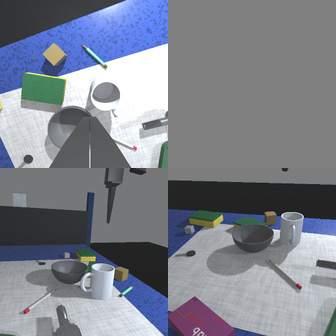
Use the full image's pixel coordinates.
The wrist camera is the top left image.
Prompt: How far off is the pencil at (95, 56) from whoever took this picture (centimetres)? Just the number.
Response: 32.2

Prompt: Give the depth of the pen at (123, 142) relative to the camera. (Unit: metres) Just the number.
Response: 0.361

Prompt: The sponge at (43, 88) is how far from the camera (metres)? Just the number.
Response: 0.322

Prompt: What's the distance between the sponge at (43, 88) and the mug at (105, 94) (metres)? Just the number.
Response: 0.164

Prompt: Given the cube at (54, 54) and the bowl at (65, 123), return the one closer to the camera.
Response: cube

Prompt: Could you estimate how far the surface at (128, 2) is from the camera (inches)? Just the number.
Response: 12.0

